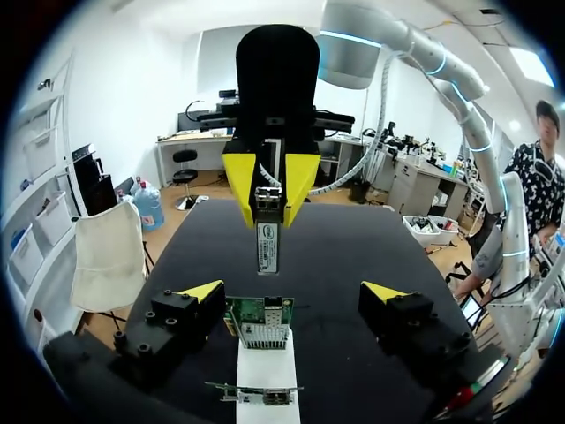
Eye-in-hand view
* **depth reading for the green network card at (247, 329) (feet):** 0.5
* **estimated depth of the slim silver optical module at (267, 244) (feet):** 0.4
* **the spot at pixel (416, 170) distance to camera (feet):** 4.8
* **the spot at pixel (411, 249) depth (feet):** 1.4
